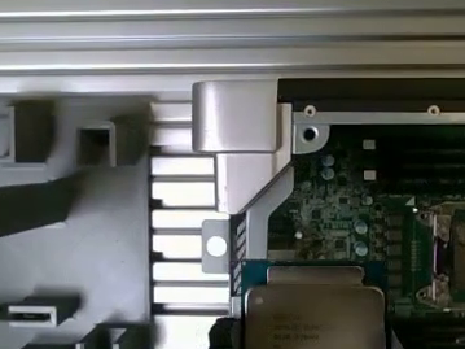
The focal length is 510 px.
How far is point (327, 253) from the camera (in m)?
0.363
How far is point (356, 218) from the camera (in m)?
0.360
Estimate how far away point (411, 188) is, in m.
0.357
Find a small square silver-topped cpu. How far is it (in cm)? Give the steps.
Position in the image: (314, 336)
Edge pixels: (245, 346), (385, 346)
Size in pixels = 385 - 245 = 140 px
Physical size: about 3.8 cm
Distance from the camera = focal length * physical size / size in pixels = 510 * 3.8 / 140 = 13.8 cm
